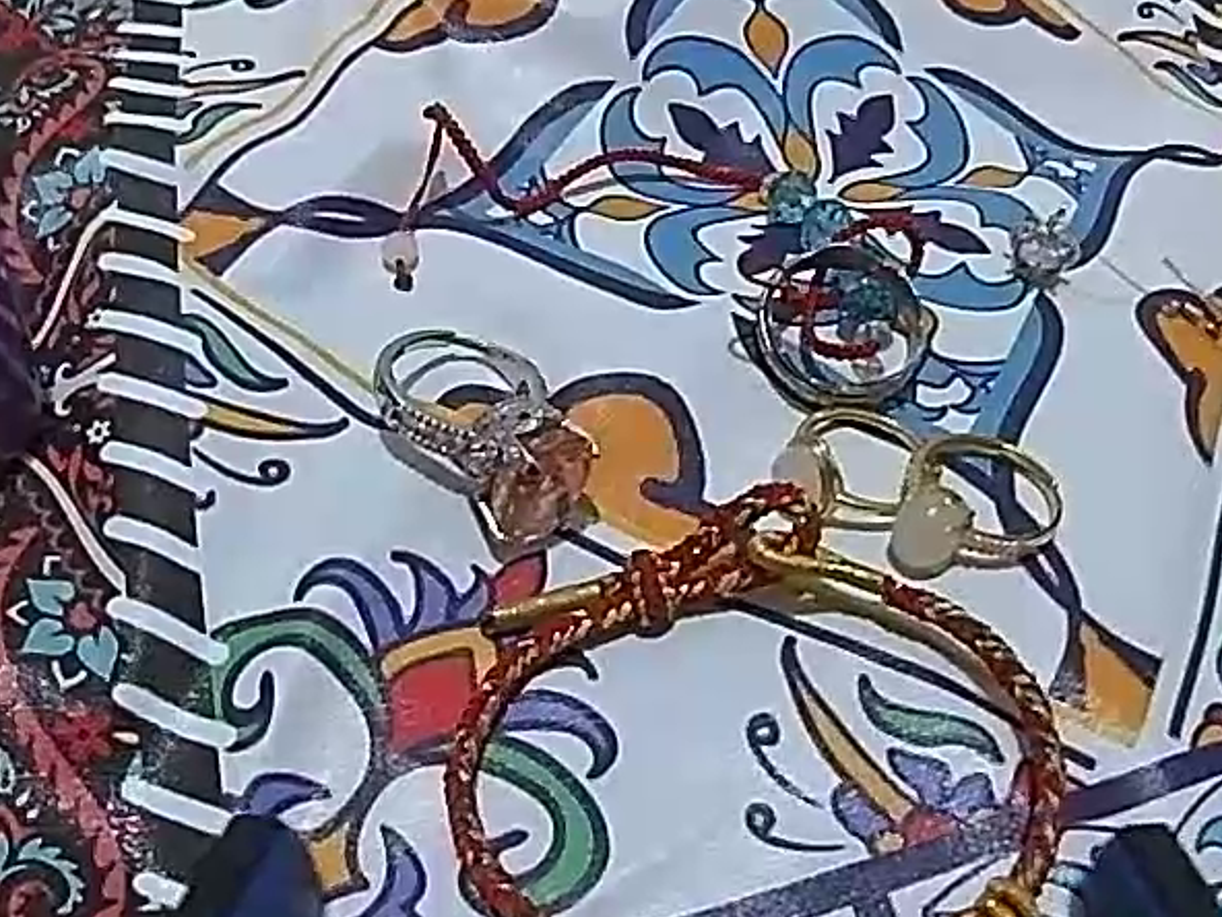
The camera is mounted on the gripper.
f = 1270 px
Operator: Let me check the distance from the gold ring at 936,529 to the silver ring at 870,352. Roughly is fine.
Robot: 3 centimeters
